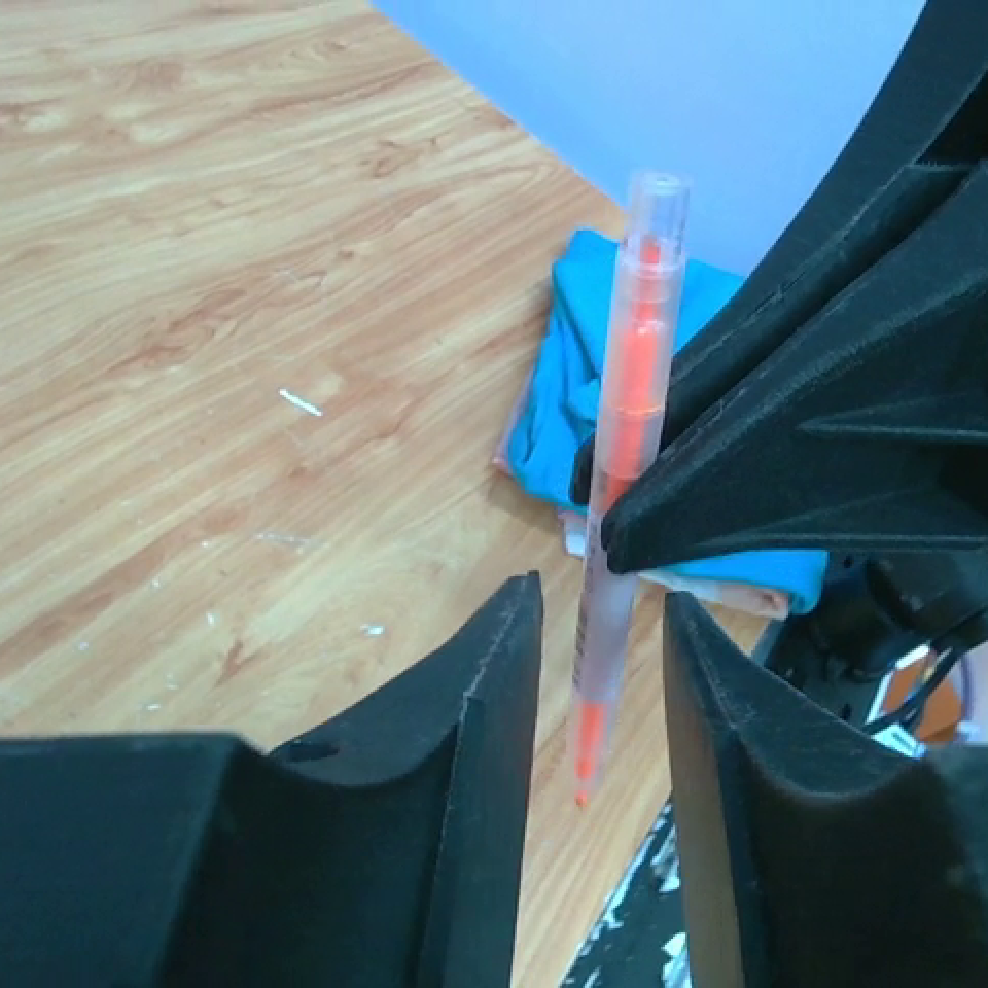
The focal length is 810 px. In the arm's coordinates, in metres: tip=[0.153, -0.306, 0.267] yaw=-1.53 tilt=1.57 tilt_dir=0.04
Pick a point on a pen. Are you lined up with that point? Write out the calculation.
Pen: at (647, 272)
Where the gripper would land if it went straight down: (599, 601)
Offset right in the image ≈ -0.021 m (as if seen from straight overhead; perspective puts the point's pixel right of the landing spot)
Offset up in the image ≈ 0.008 m
Image right, in the arm's axes = (cos(yaw), sin(yaw)) = (cos(-1.53), sin(-1.53)) = (0.041, -0.999)
Image up, in the arm's axes = (-sin(yaw), cos(yaw)) = (0.999, 0.041)
Move = offset right * image right + offset up * image up = -0.021 * (0.041, -0.999) + 0.008 * (0.999, 0.041) = (0.007, 0.021) m
Target = tip + move = (0.153, -0.306) + (0.007, 0.021) = (0.160, -0.285) m
Length of the move = sqrt(0.007^2 + 0.021^2) = 0.022 m
Lined up (within 0.02 m)? 0.022 >= 0.02, so no
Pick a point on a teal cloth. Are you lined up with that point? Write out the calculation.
Teal cloth: at (556, 420)
Where the gripper would land if it went straight down: (599, 601)
Offset right in the image ≈ 0.057 m (as if seen from straight overhead; perspective puts the point's pixel left of the landing spot)
Offset up in the image ≈ 0.267 m
Image right, in the arm's axes = (cos(yaw), sin(yaw)) = (cos(-1.53), sin(-1.53)) = (0.041, -0.999)
Image up, in the arm's axes = (-sin(yaw), cos(yaw)) = (0.999, 0.041)
Move = offset right * image right + offset up * image up = 0.057 * (0.041, -0.999) + 0.267 * (0.999, 0.041) = (0.269, -0.046) m
Target = tip + move = (0.153, -0.306) + (0.269, -0.046) = (0.422, -0.352) m
Length of the move = sqrt(0.269^2 + (-0.046)^2) = 0.273 m
Lined up (within 0.02 m)? 0.273 >= 0.02, so no
